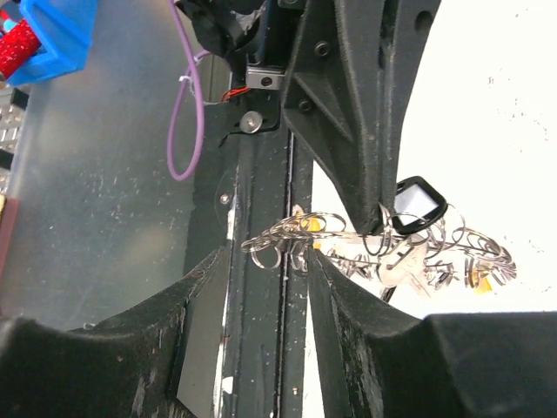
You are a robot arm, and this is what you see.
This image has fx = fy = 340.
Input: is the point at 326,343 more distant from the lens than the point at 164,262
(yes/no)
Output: No.
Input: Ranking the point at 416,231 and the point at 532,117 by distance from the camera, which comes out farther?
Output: The point at 532,117.
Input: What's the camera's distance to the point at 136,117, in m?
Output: Around 0.504 metres.
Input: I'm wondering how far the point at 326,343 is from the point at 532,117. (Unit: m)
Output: Around 0.342 metres.
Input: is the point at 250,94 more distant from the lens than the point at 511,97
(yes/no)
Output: Yes.
